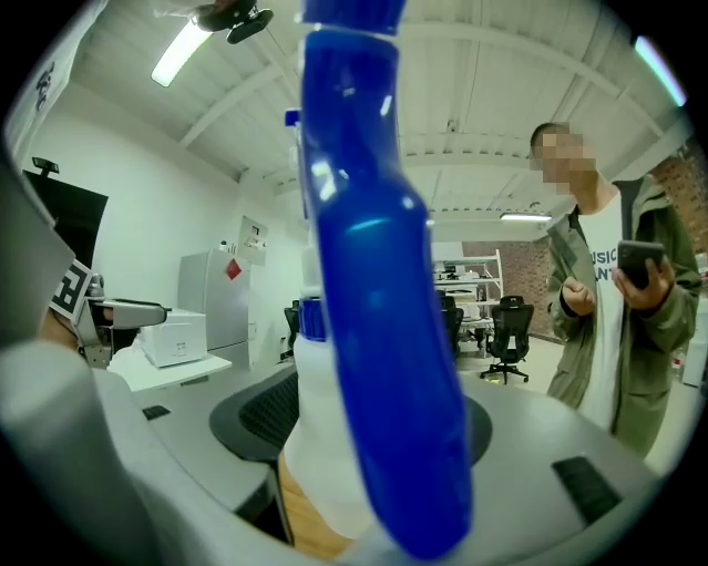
Based on this photo, what's the distance between point x=288, y=281 and point x=287, y=152? (Unit: metres) Use a full sentence.
The Euclidean distance from point x=288, y=281 to point x=287, y=152 measures 1.79 meters.
Range to point x=287, y=152? (Unit: metres) Use a full sentence.
The distance from the camera to point x=287, y=152 comes out to 1.50 meters.
If I'm looking through this camera, how far away is point x=257, y=255? (Unit: metres) Use a full sentence.
The z-distance from the camera to point x=257, y=255 is 1.87 meters.
Next: depth of point x=288, y=281 minus depth of point x=447, y=320. (Unit: metres) Use a full sentence.
Along the optical axis, point x=288, y=281 is offset behind point x=447, y=320 by 0.88 meters.
does the camera sit more than 1 meter from point x=460, y=168
Yes or no?
yes
What is the depth value of point x=277, y=345? (Unit: metres) Use a full sentence.
From the viewpoint of this photo, point x=277, y=345 is 2.24 meters away.
how far away is point x=508, y=233 from the camera in this shot
(Unit: metres) Use a full sentence.
Relative to the camera, point x=508, y=233 sits at a depth of 2.51 meters.
